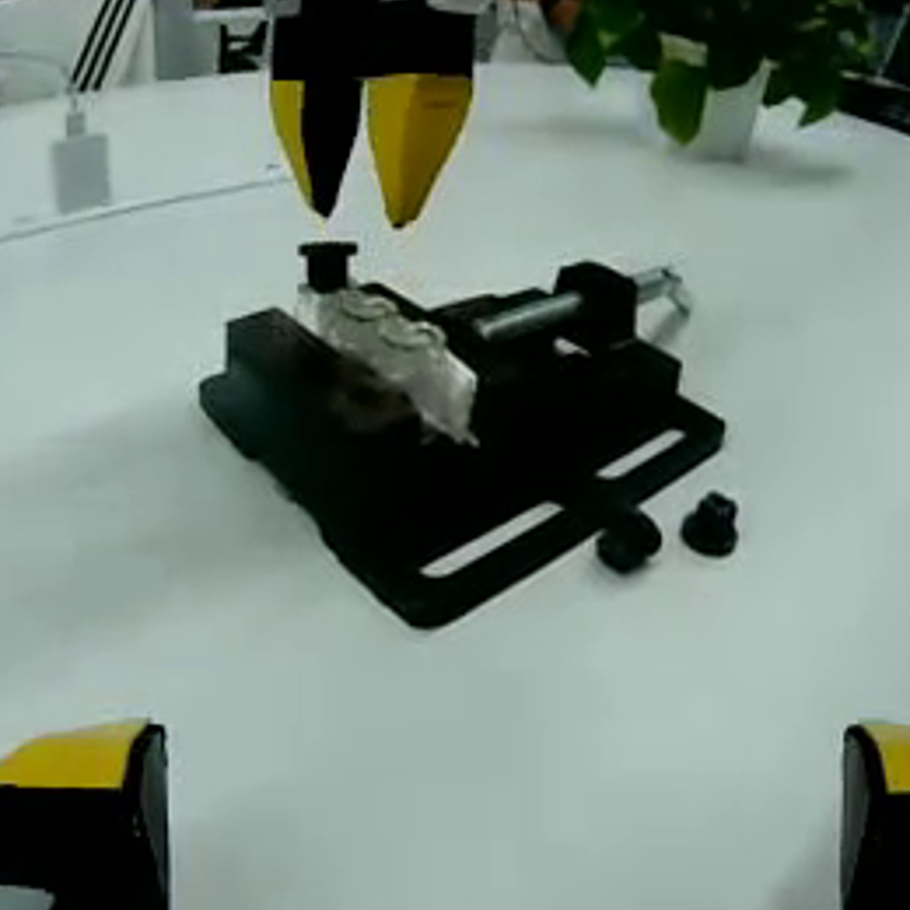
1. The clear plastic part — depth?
8.1 inches
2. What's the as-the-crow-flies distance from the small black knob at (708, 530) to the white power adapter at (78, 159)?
16.9 inches
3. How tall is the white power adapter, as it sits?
2.0 inches
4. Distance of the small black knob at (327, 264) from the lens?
8.6 inches
